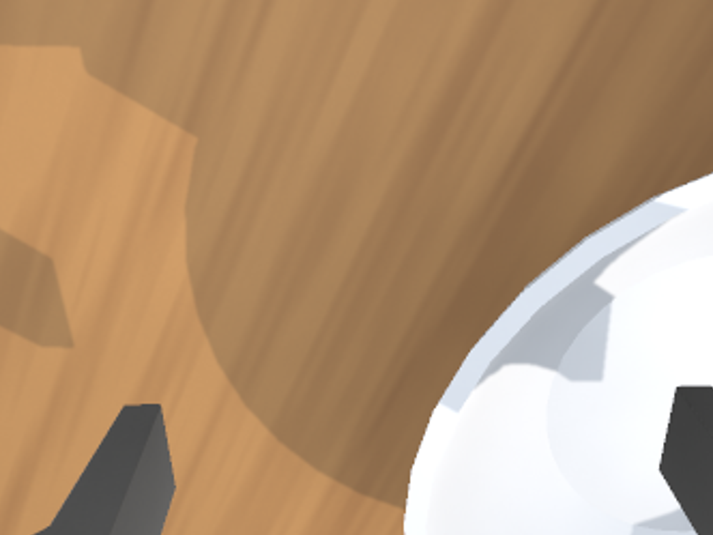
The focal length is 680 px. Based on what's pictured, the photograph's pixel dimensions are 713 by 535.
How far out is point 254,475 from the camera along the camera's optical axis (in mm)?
131

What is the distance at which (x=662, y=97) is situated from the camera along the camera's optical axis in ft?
0.326

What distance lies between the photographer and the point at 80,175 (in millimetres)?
107

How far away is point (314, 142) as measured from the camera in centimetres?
10.4

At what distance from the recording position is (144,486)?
0.307 feet

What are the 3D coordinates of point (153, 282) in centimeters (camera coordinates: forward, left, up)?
(11.4, 3.4, -0.2)

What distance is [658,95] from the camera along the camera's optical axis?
9.9 centimetres

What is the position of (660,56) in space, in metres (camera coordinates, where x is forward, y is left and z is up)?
(0.097, -0.045, 0.031)

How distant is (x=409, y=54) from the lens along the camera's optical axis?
0.321ft

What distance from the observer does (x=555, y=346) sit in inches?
4.35

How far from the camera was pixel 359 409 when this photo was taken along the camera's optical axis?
0.408ft
